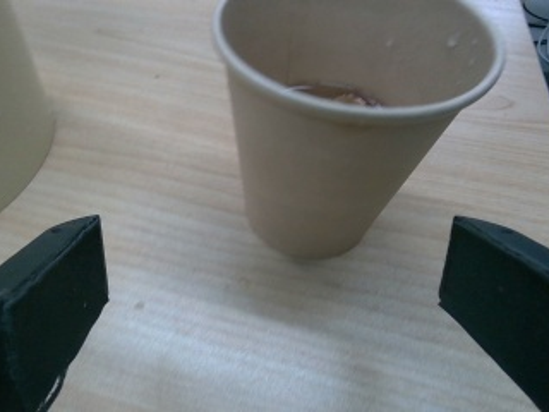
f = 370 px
What's the depth to the spot at pixel (83, 261)?
=> about 7.5 cm
Depth estimate for the spot at pixel (354, 327), please.
=> about 13.7 cm
Camera-to-spot at pixel (472, 395) range?
=> about 12.7 cm
Give me the range from the camera to the spot at pixel (239, 124).
=> about 10.5 cm
Please estimate how far the spot at pixel (83, 261) lies from the spot at pixel (472, 395).
=> about 12.7 cm
I need to know which of the spot at pixel (90, 363) and the spot at pixel (18, 119) is farther from the camera.
=> the spot at pixel (18, 119)
In this picture, how far from the camera is the spot at pixel (189, 316)?
=> about 13.3 cm
